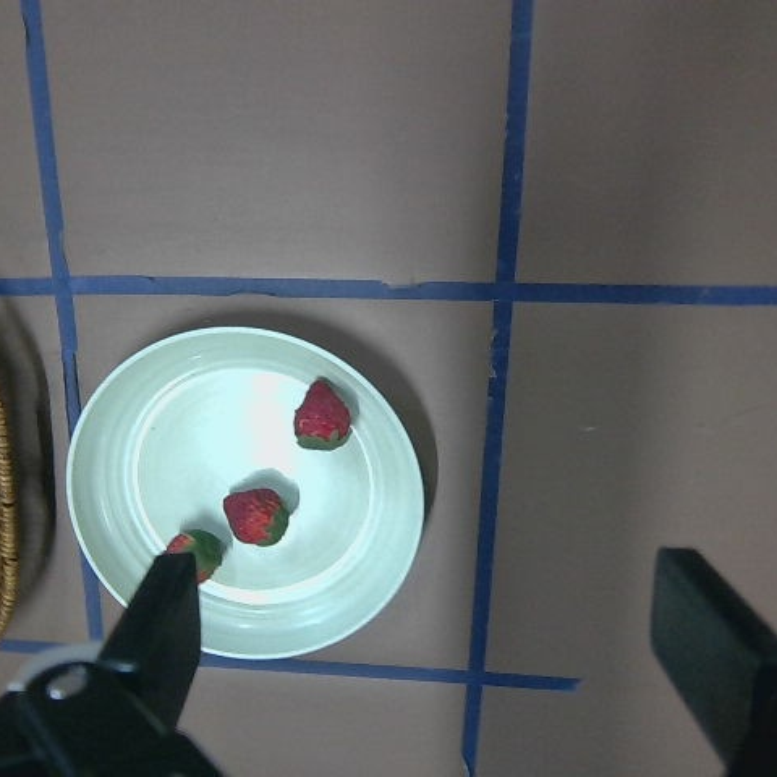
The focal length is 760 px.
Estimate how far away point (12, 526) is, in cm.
41.2
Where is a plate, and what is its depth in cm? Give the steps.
Pixel: (185, 428)
Edges: (89, 402), (403, 577)
Apparent size = √((403 - 89)² + (577 - 402)²) = 359 px
Actual size ≈ 19.3 cm
Distance = focal length · actual size / apparent size = 760 · 19.3 / 359 = 40.9 cm
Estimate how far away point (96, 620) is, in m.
0.47
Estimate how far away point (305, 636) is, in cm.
43.4
